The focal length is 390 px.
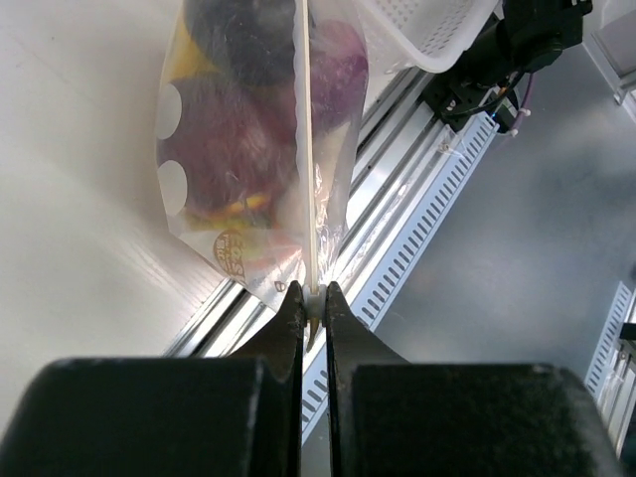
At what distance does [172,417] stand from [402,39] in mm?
367

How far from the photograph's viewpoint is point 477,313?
0.477m

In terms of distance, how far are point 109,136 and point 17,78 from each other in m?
0.073

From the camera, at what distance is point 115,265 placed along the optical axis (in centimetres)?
30.9

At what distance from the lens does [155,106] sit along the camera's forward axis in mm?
336

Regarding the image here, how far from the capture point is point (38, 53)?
11.87 inches

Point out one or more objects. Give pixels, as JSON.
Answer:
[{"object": "zipper", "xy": [308, 149]}]

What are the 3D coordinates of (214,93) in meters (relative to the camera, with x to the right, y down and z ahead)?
(-0.057, -0.079, 0.206)

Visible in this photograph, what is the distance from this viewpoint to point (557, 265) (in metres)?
0.556

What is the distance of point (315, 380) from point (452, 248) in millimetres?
399

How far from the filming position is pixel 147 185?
32.6 cm

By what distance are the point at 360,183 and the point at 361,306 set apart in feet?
0.434

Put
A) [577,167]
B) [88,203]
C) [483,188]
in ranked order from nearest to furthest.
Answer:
[88,203]
[483,188]
[577,167]

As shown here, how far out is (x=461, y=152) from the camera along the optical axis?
1.620ft

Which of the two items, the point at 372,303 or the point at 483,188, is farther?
the point at 483,188

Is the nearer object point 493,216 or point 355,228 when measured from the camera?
point 355,228

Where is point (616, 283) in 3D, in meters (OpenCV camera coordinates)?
(0.475, 0.068, 0.619)

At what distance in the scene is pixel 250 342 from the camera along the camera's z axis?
8.9cm
